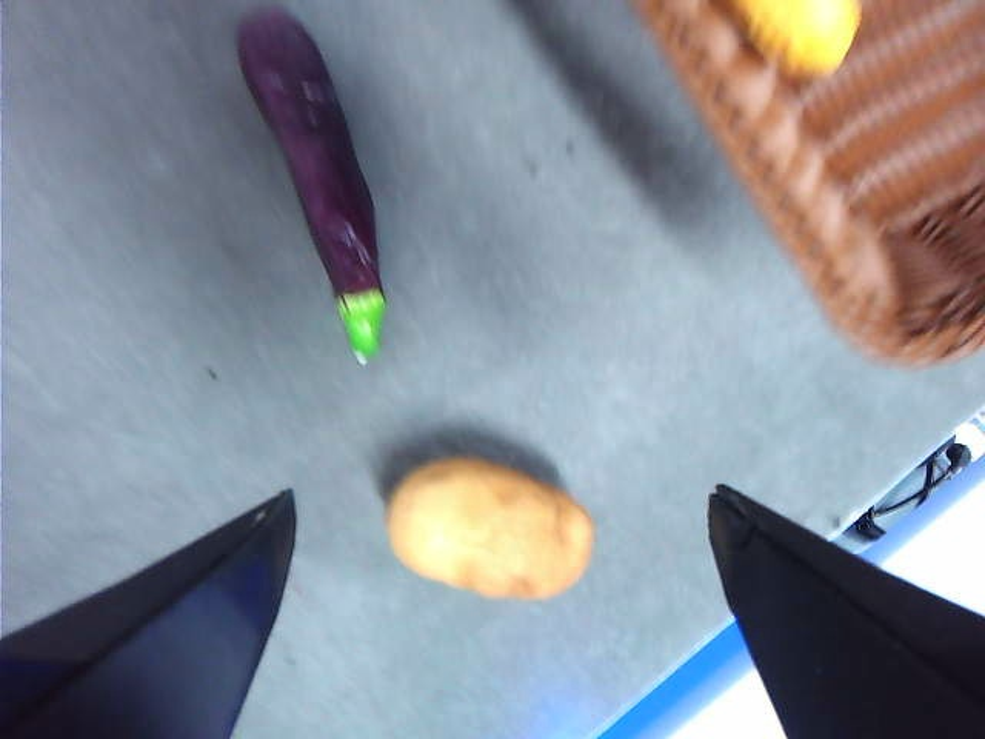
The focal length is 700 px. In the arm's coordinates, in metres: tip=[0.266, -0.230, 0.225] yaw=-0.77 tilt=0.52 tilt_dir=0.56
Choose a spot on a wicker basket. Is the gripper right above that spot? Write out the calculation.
Wicker basket: pixel (859, 160)
Going straight down, the gripper lands at: (451, 491)
Gap right in the image ≈ 0.164 m
Gap up in the image ≈ 0.135 m
Image right, in the arm's axes = (cos(yaw), sin(yaw)) = (cos(-0.77), sin(-0.77)) = (0.718, -0.696)
Image up, in the arm's axes = (-sin(yaw), cos(yaw)) = (0.696, 0.718)
Move = gap right × image right + gap up × image up = 0.164 × (0.718, -0.696) + 0.135 × (0.696, 0.718) = (0.212, -0.017) m
Goal = tip + move = (0.266, -0.230) + (0.212, -0.017) = (0.478, -0.247) m
Length of the move = √(0.212² + (-0.017)²) = 0.213 m
Lined up (within 0.02 m)? 0.213 ≥ 0.02, so no
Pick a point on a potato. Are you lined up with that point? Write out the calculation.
Potato: pixel (473, 524)
Going straight down, the gripper lands at: (451, 491)
Gap right in the image ≈ 0.009 m
Gap up in the image ≈ -0.014 m
Image right, in the arm's axes = (cos(yaw), sin(yaw)) = (cos(-0.77), sin(-0.77)) = (0.718, -0.696)
Image up, in the arm's axes = (-sin(yaw), cos(yaw)) = (0.696, 0.718)
Move = gap right × image right + gap up × image up = 0.009 × (0.718, -0.696) + (-0.014) × (0.696, 0.718) = (-0.003, -0.016) m
Goal = tip + move = (0.266, -0.230) + (-0.003, -0.016) = (0.263, -0.246) m
Length of the move = √((-0.003)² + (-0.016)²) = 0.016 m
Lined up (within 0.02 m)? 0.016 < 0.02, so yes
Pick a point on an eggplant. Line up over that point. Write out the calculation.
Eggplant: pixel (282, 62)
Going straight down, the gripper lands at: (451, 491)
Gap right in the image ≈ -0.077 m
Gap up in the image ≈ 0.193 m
Image right, in the arm's axes = (cos(yaw), sin(yaw)) = (cos(-0.77), sin(-0.77)) = (0.718, -0.696)
Image up, in the arm's axes = (-sin(yaw), cos(yaw)) = (0.696, 0.718)
Move = gap right × image right + gap up × image up = -0.077 × (0.718, -0.696) + 0.193 × (0.696, 0.718) = (0.079, 0.192) m
Goal = tip + move = (0.266, -0.230) + (0.079, 0.192) = (0.345, -0.038) m
Length of the move = √(0.079² + 0.192²) = 0.208 m
Lined up before the move (within 0.02 m)? 0.208 ≥ 0.02, so no
